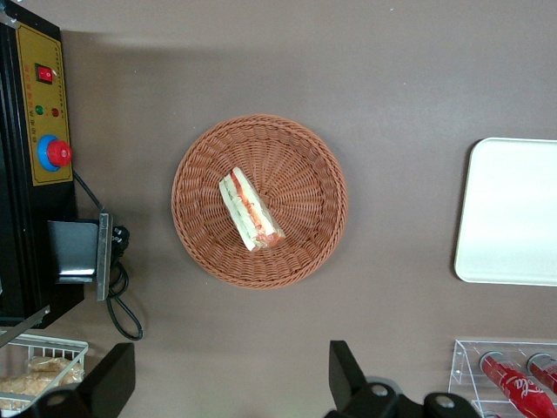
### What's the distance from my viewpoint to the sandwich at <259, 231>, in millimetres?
about 505 mm

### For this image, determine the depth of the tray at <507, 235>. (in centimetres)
about 61.3 cm

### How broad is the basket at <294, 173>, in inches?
about 11.6 in

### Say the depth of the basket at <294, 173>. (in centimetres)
about 59.7 cm

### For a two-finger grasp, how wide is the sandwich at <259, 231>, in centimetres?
about 5.6 cm

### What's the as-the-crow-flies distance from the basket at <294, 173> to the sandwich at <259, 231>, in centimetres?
about 14.5 cm

